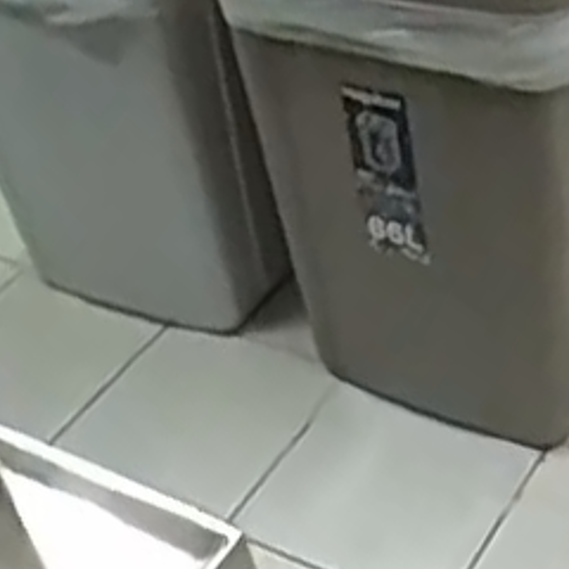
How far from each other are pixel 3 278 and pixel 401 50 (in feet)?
3.399

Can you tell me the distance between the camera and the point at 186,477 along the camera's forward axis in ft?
5.994

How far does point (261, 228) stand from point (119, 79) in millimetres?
261

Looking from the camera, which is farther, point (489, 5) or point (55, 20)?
point (55, 20)

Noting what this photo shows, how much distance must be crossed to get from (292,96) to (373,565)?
1.985 ft

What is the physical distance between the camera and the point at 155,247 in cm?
182.1

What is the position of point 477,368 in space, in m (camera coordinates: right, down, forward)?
(0.239, 0.104, 1.650)

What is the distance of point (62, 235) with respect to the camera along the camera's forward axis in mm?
1913

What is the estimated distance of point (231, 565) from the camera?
1.777 ft

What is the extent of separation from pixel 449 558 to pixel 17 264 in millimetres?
878

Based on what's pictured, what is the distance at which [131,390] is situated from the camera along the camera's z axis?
184.1 centimetres

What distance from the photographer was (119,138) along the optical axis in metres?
1.751

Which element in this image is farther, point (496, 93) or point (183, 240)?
point (183, 240)

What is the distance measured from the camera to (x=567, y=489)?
1.635m

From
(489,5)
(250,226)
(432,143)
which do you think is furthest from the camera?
(250,226)

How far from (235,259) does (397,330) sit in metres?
0.260

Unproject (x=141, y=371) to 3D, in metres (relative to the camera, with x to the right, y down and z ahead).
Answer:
(-0.193, 0.116, 1.850)

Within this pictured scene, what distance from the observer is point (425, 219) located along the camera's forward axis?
1.510 metres

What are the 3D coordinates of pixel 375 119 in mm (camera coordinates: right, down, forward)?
(98, -177, 1433)

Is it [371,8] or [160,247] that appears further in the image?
[160,247]

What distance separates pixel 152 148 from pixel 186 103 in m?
0.089

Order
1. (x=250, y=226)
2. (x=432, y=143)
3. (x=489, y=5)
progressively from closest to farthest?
(x=489, y=5) → (x=432, y=143) → (x=250, y=226)

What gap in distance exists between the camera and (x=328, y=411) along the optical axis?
171.2 cm
